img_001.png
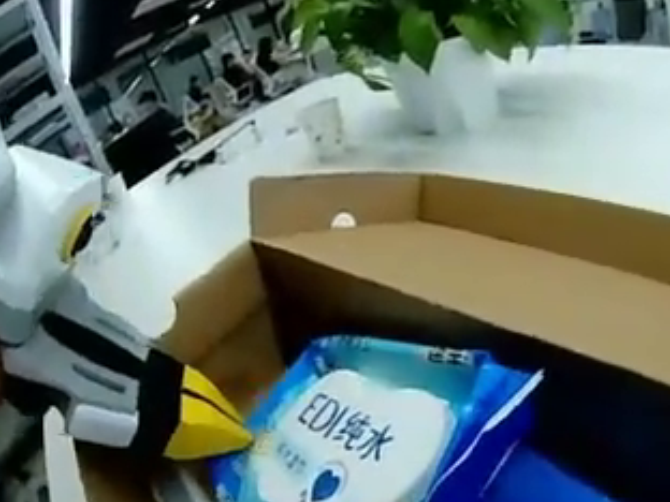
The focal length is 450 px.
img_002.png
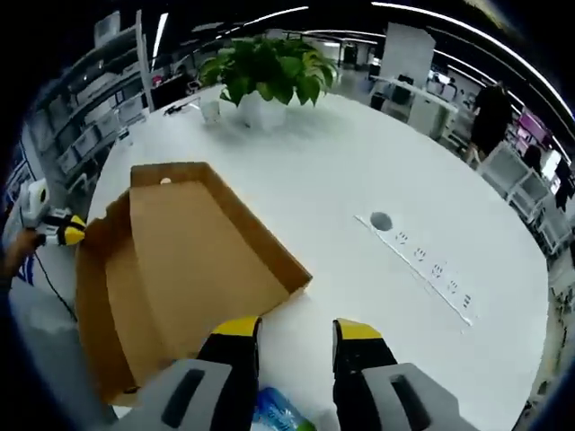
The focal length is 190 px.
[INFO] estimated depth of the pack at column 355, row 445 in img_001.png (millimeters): 155
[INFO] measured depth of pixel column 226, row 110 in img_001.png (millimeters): 5258
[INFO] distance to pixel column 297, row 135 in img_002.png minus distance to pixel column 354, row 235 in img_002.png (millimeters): 191
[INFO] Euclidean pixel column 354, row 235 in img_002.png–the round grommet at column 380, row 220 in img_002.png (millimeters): 62
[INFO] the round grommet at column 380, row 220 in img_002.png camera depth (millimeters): 302
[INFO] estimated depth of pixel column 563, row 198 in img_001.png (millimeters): 260
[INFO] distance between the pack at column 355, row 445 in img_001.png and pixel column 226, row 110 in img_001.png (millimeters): 5573
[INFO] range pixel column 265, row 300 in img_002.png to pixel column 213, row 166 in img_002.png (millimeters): 335
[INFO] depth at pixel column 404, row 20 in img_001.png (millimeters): 435
